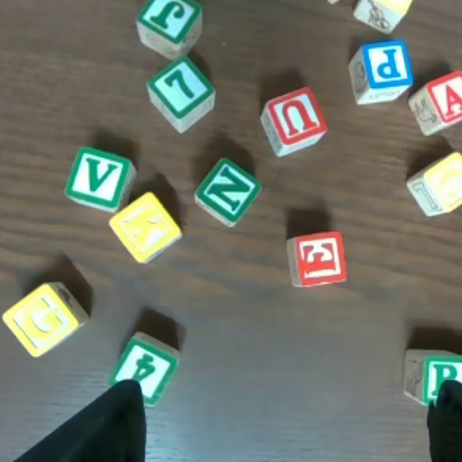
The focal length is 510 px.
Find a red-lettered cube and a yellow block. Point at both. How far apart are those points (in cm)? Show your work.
Red-lettered cube: pixel (292, 119), depth ≈ 31.4 cm
Yellow block: pixel (145, 227), depth ≈ 29.4 cm
Offset in the image plane ≈ 10.8 cm
Depth offset = 31.4 - 29.4 = 2.0 cm
Straight-line distance = √(offset in the image plane² + depth offset²) = √(10.8² + 2.0²) = 11.0 cm
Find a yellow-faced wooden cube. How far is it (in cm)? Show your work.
Pixel: (48, 316)
Edge pixels: (28, 295), (62, 339)
Size in the image = √((62 - 28)² + (339 - 295)²) = 56 px
Real size ≈ 3.0 cm
Depth = focal length · real size / size in the image = 510 · 3.0 / 56 = 27.3 cm
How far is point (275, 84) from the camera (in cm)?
34.6
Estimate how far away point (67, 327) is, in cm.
28.3
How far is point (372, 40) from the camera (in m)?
0.361
